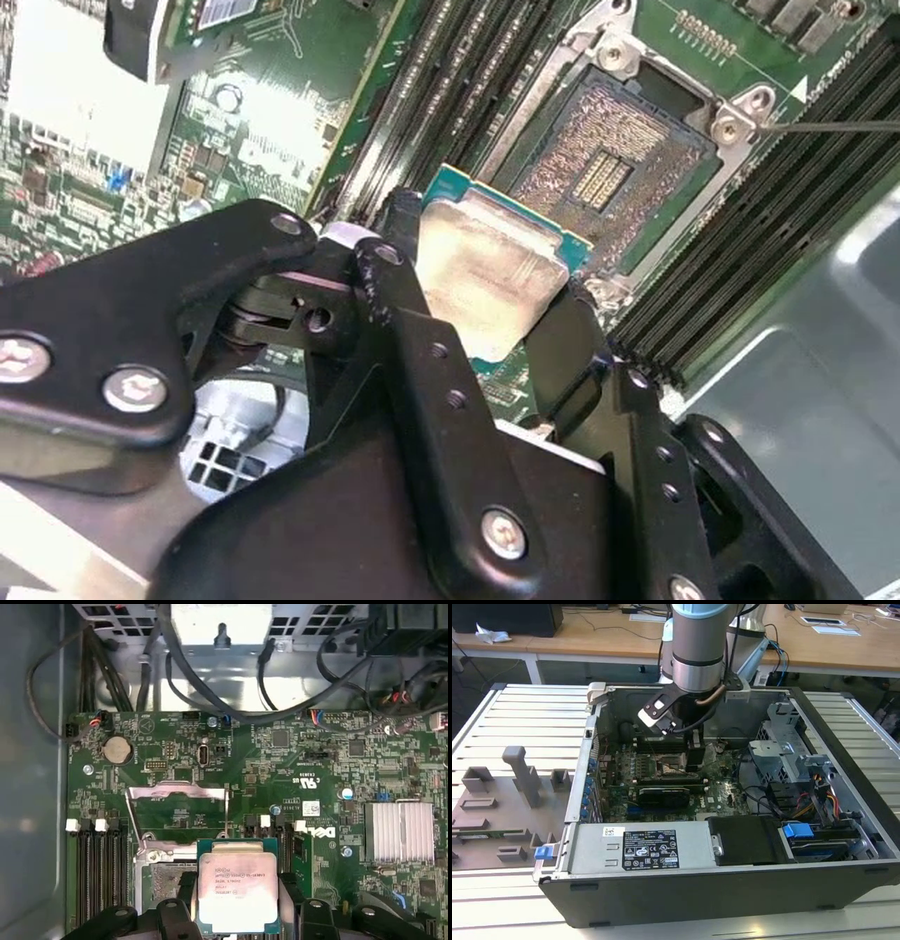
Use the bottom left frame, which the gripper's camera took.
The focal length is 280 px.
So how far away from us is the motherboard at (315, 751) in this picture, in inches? Approx. 8.2 in
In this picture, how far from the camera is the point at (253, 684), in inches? Approx. 8.9 in
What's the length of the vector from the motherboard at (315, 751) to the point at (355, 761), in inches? Approx. 1.3 in
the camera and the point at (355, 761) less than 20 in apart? Yep
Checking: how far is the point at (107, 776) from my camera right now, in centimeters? Approx. 21.1 cm
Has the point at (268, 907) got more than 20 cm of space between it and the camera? Nope
